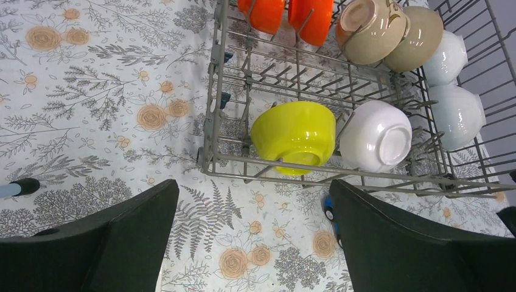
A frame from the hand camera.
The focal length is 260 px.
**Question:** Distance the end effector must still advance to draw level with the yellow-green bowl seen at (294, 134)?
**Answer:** about 11.8 centimeters

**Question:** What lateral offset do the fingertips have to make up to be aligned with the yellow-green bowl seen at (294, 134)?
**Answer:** right 4.1 centimeters

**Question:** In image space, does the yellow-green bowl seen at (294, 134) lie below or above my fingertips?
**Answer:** above

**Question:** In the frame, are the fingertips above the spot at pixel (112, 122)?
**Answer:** no

